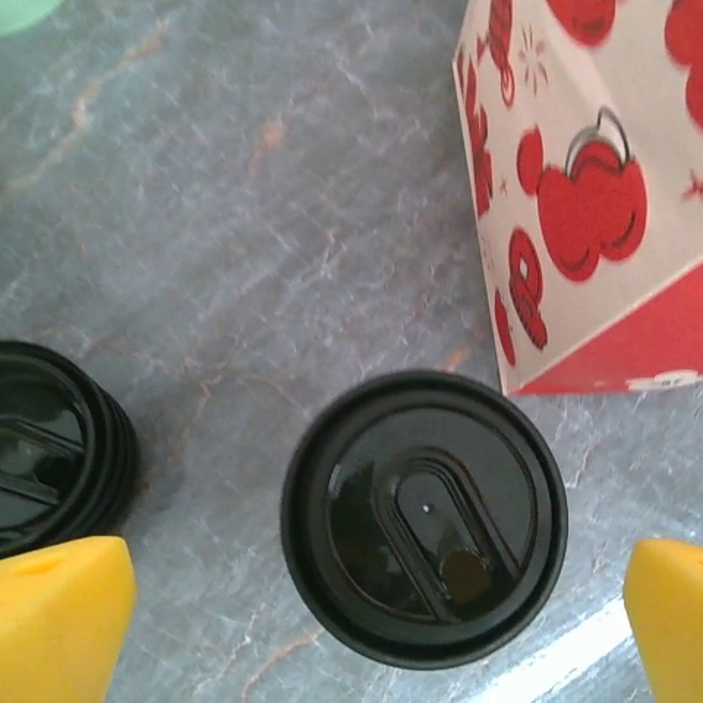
Compute the depth of the lid seen at (425, 506) in camera coordinates.
A: 16.8 centimeters B: 30.6 centimeters
A
For a two-finger grasp, how wide is the lid seen at (425, 506)?
A: 16.6 centimeters B: 8.6 centimeters
B
